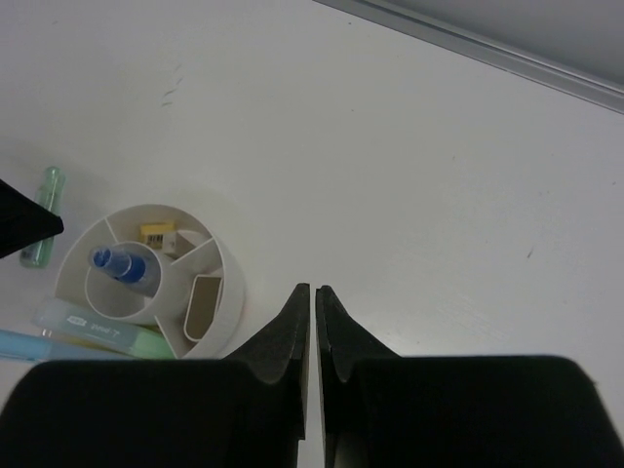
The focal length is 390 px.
In the comparison between the spot at 62,296 and the metal rail near 508,58, the closer to the camera is the spot at 62,296.
Between the yellow block near 157,234 and the dish near 229,292, the distance is 10.1 cm.
The depth at the dish near 229,292 is 33.2 cm.
